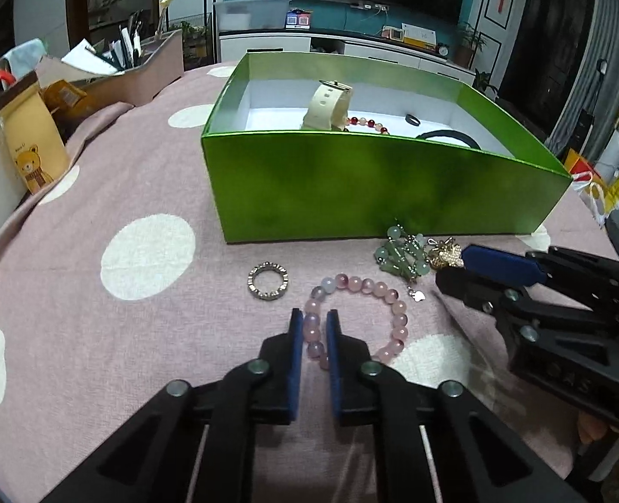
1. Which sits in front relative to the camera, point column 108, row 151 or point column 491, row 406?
point column 491, row 406
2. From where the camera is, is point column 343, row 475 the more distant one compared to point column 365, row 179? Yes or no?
no
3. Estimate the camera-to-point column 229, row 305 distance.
13.3 centimeters
